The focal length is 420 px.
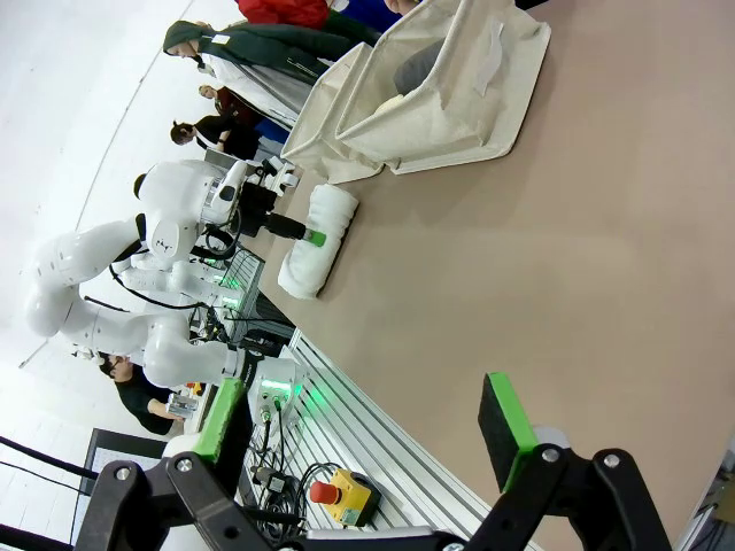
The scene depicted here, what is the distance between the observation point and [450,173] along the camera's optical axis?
529 millimetres

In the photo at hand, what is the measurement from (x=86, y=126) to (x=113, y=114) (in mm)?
334

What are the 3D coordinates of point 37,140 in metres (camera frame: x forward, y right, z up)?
(3.326, -3.645, 1.585)

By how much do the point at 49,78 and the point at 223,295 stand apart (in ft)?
12.748

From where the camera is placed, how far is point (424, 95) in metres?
0.388

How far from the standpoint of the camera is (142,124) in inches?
152.84

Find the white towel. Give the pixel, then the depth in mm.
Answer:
(308, 269), 730 mm

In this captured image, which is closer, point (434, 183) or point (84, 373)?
point (434, 183)

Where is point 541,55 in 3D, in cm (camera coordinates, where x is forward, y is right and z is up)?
(42.4, 21.0, 28.0)

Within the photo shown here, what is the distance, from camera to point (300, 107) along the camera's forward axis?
1.801m

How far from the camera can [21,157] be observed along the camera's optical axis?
10.706 ft

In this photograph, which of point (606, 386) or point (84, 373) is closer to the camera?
point (606, 386)

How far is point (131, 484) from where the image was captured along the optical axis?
81 mm

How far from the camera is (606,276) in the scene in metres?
0.286

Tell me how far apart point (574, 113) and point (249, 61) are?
1684mm

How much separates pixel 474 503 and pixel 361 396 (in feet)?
1.179

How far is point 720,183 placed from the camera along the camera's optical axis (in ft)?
0.702

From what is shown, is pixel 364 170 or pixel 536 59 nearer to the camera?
pixel 536 59
